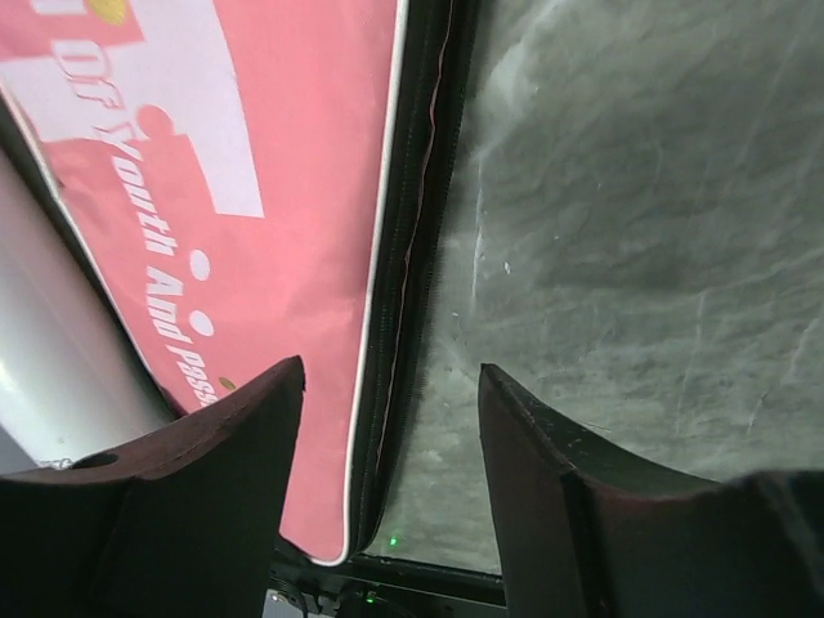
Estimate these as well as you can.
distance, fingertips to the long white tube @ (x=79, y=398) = 6.9 in
